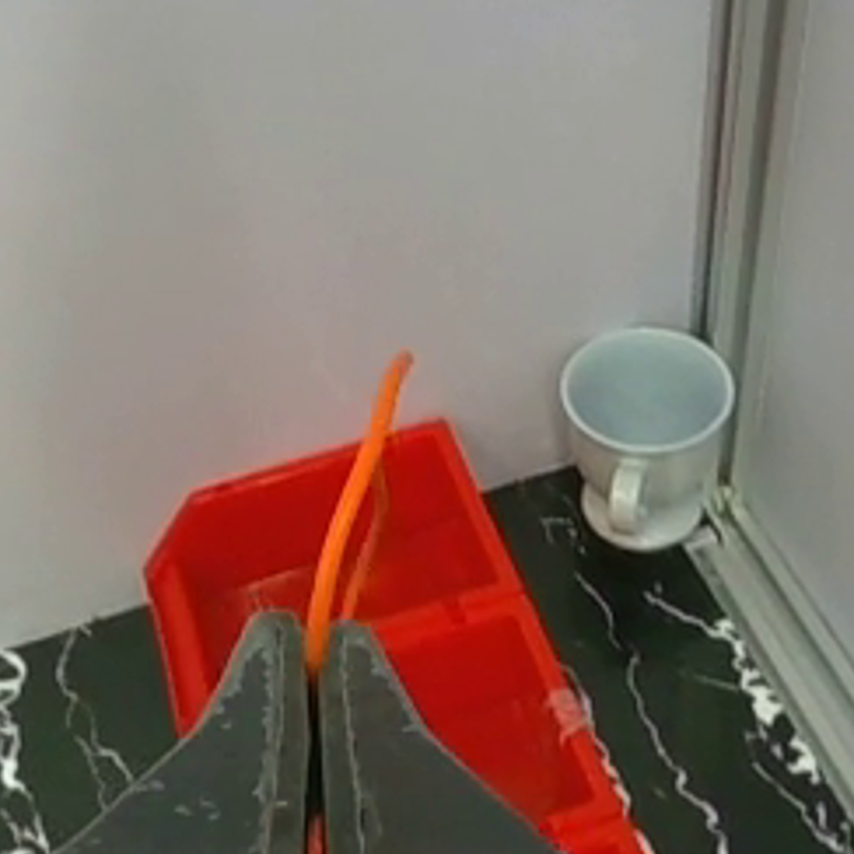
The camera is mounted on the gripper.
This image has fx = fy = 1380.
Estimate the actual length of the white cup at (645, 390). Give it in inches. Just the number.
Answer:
4.7
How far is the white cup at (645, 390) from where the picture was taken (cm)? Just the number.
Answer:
72.2
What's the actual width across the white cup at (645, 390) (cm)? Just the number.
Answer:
7.1
